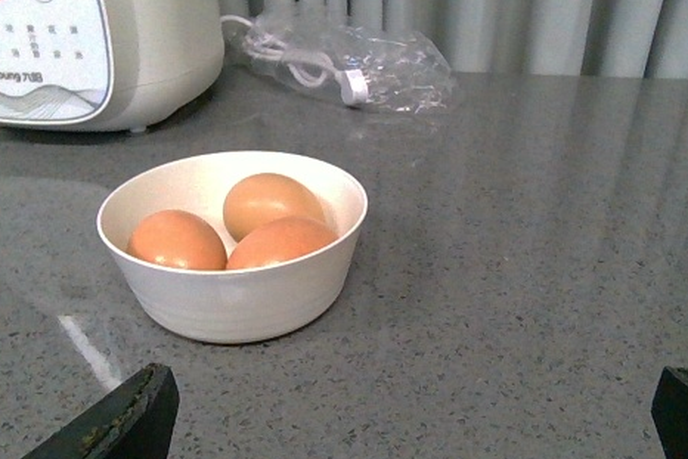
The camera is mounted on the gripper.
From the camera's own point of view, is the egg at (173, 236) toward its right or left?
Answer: left
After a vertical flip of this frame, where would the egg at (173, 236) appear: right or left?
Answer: left
